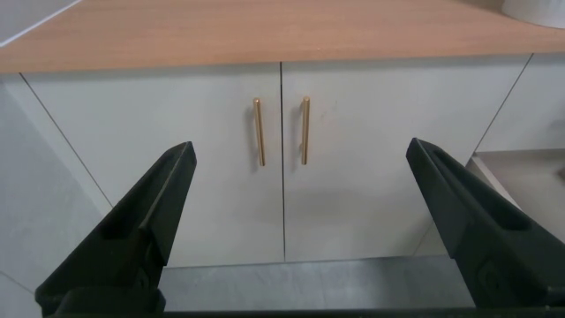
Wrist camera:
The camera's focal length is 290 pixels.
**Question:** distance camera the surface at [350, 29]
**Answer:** about 17.6 inches

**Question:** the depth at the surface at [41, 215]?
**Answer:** about 19.7 inches

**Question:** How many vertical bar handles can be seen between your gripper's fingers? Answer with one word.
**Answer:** Two

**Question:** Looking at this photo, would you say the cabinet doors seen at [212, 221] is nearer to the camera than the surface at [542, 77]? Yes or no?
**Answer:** no

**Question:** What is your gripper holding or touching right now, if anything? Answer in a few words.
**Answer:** Nothing; it's empty.

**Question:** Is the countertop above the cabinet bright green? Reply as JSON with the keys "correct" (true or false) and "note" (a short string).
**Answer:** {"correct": false, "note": "The countertop is a brown, wood-like colour, not bright green."}

